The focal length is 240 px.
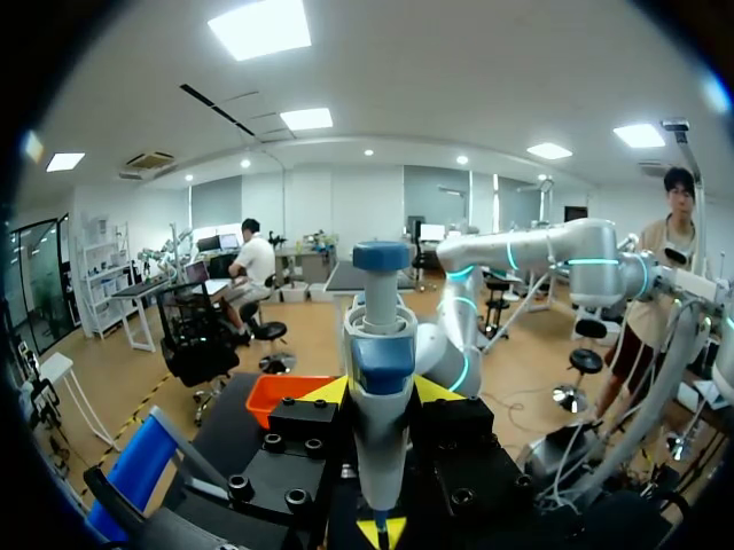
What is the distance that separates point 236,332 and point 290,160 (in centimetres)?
396.4

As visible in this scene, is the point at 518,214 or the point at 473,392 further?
the point at 518,214

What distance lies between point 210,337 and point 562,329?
3944 millimetres

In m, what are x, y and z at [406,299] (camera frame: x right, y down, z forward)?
(0.435, 0.205, 3.862)

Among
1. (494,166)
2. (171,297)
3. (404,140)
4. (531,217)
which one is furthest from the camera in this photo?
(531,217)

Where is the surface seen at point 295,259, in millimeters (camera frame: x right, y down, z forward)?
(-1459, -475, 4054)

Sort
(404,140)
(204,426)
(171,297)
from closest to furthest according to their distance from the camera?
(204,426) < (171,297) < (404,140)

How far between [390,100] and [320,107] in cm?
79.7

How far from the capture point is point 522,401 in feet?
5.00

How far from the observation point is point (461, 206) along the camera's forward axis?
5.31 m

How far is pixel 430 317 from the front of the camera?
3.18 m

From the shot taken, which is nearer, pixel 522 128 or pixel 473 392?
pixel 473 392

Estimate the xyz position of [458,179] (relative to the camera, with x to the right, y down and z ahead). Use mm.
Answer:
(1857, -2533, 5132)

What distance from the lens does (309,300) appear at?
12.484 feet

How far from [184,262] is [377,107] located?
2.99 meters

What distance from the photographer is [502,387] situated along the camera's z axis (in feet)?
5.65

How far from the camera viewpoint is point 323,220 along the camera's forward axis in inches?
193.89

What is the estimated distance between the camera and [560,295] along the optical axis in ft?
12.71

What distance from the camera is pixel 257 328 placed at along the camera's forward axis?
2010 millimetres

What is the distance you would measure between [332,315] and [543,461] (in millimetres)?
2929

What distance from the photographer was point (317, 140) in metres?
3.14

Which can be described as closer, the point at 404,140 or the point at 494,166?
the point at 404,140

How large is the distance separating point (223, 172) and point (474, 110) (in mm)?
4803
